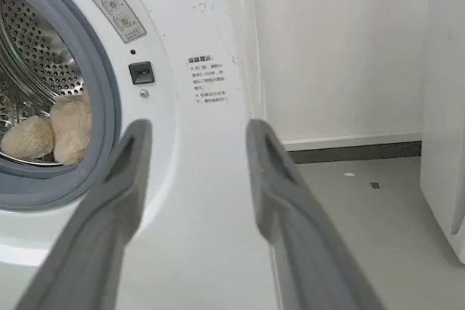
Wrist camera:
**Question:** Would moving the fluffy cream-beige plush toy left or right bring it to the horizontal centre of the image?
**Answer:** Right.

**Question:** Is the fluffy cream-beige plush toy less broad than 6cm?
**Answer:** No.

